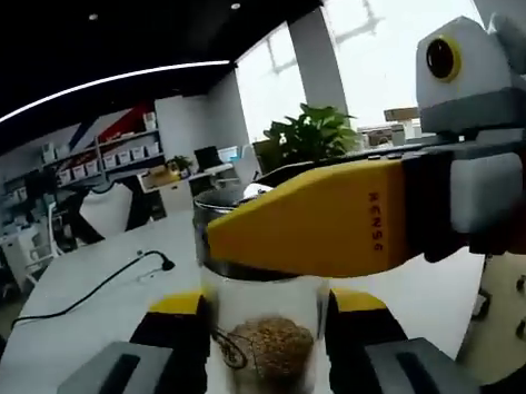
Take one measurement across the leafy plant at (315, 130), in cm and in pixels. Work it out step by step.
True size ~ 34.5 cm
Edge pixels: (270, 140), (348, 124)
Size in pixels = sqrt((348 - 270)**2 + (140 - 124)**2) = 80 px
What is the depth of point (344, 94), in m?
2.481
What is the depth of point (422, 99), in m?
0.115
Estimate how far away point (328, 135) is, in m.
0.856
